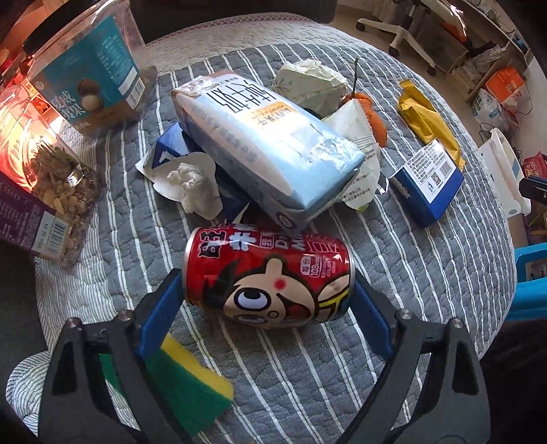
[request] Does the camera see the spot at pixel x=103, y=219 at a greater distance than the red drink can seen at x=268, y=277? Answer yes or no.
[reply] Yes.
[request] Of the yellow wrapper seen at x=427, y=120 and the spot at pixel x=271, y=292, which has the smaller depth?
[reply] the spot at pixel x=271, y=292
[request] What distance separates the light blue carton seen at x=267, y=143 from the camera?
[reply] Close to 8.7 cm.
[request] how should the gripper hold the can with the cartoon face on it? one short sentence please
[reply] grip it gently around its rounded sides so the thin metal doesn't dent.
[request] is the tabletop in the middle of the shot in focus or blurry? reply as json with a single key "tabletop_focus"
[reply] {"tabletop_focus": "in focus"}
[request] Can you tell how far the blue box seen at x=427, y=181 is from the camera?
[reply] Maybe 14.1 cm.
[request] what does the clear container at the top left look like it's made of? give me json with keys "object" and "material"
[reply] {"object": "clear container at the top left", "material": "plastic"}
